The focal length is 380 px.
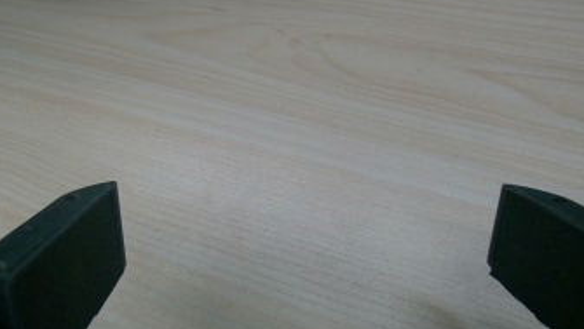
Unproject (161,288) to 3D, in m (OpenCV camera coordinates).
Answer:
(-0.050, 0.047, 0.140)

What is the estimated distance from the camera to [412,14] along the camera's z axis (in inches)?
9.86

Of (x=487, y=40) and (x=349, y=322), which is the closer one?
(x=349, y=322)

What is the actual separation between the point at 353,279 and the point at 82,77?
194 mm

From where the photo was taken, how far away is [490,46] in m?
0.229

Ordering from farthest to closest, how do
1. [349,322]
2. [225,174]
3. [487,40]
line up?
[487,40]
[225,174]
[349,322]

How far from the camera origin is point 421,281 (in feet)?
0.456

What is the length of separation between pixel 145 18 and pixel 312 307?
0.226 metres

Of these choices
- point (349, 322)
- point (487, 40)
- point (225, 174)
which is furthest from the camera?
point (487, 40)

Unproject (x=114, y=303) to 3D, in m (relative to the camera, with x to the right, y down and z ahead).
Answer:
(-0.065, 0.051, 0.135)

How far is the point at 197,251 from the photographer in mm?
148

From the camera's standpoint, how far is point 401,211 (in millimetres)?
158

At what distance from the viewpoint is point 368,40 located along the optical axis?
0.768 ft

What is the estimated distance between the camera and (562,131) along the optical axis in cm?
18.4

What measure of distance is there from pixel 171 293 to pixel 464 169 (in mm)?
133

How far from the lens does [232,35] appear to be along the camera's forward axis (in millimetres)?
243

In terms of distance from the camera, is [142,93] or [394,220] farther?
[142,93]

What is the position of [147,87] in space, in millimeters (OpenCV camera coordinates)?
(-83, -44, 212)

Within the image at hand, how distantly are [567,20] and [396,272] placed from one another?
209mm

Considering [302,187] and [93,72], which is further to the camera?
[93,72]

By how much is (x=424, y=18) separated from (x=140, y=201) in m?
0.205

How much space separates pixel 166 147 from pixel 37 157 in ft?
0.216

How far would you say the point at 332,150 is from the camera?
179 millimetres
